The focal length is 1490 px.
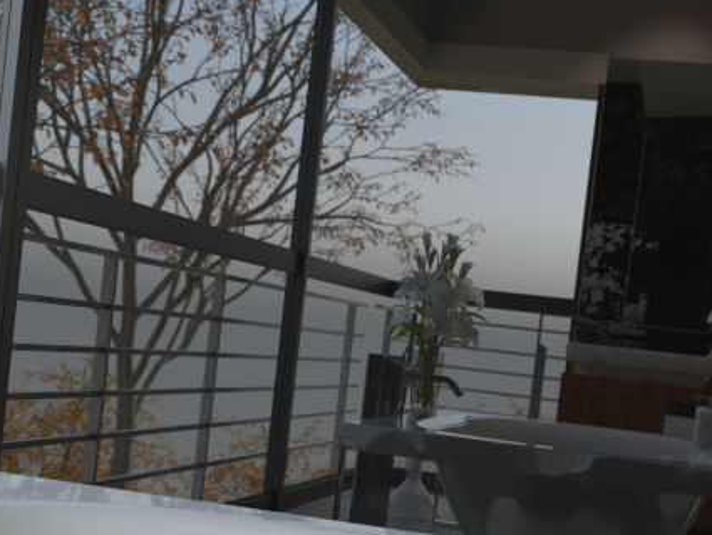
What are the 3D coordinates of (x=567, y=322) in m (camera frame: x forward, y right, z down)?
(3.23, 0.46, 0.12)

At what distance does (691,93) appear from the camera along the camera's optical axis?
3203mm

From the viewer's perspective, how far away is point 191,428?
341 cm

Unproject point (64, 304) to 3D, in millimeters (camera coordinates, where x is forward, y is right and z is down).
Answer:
(3500, -687, 87)

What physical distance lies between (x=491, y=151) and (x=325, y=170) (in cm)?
38

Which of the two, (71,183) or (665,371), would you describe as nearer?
(665,371)

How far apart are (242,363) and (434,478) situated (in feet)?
1.69

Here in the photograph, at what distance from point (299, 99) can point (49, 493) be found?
155 centimetres

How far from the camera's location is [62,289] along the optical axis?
3.50 m

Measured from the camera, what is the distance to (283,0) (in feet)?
11.2

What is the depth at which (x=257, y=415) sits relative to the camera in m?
3.37

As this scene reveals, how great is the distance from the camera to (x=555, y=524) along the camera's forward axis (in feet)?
10.5

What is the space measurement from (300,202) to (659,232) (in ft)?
2.62

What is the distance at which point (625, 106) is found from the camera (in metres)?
3.23

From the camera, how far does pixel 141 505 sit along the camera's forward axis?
2034 millimetres

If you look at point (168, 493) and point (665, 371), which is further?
point (168, 493)

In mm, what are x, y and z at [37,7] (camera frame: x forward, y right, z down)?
(3566, -752, -610)

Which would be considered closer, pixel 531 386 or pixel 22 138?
pixel 531 386

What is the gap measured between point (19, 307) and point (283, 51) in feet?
2.85

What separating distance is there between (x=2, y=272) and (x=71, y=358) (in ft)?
0.85

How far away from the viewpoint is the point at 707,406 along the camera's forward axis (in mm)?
3147
